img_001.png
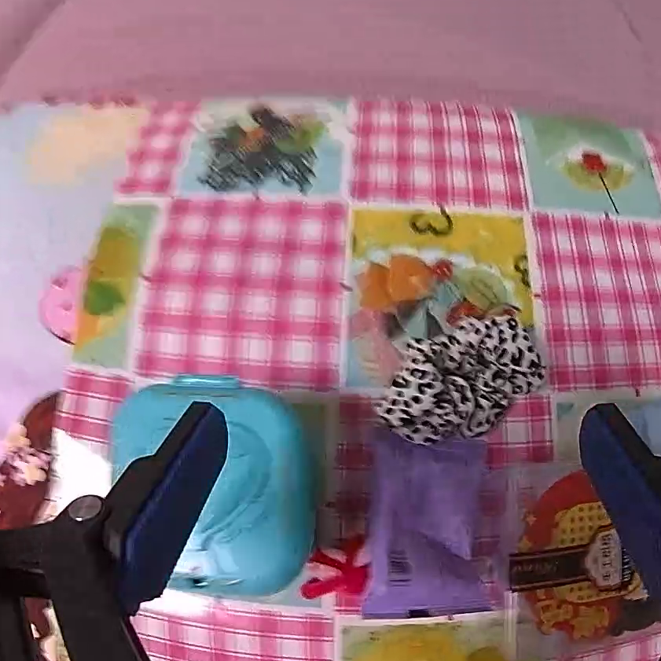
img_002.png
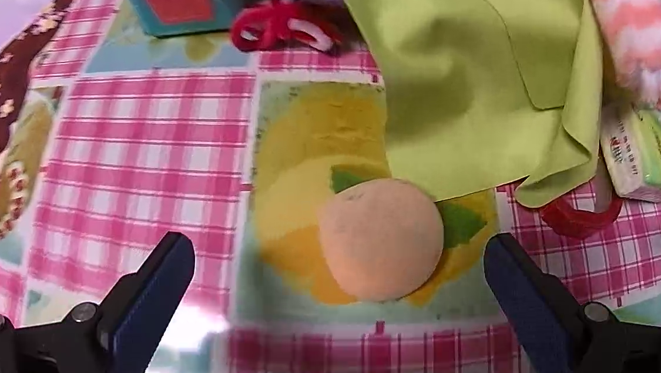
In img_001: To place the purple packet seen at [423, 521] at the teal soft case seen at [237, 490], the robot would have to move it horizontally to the left in the image.
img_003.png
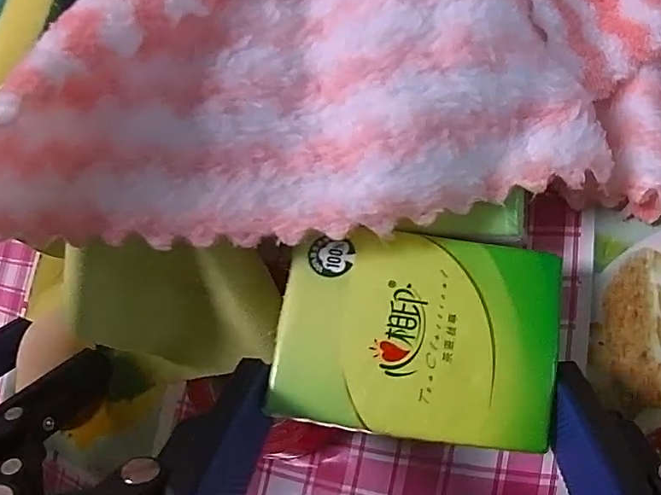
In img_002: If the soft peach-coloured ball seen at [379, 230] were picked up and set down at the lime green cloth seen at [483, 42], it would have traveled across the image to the right.
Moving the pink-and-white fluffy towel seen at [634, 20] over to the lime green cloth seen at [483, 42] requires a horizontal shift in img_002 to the left.
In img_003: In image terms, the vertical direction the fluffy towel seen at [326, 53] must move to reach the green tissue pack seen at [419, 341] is down.
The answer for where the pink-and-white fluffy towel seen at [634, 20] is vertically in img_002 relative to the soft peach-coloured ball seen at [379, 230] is up.
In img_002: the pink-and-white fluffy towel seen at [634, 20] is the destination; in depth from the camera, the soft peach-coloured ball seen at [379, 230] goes closer
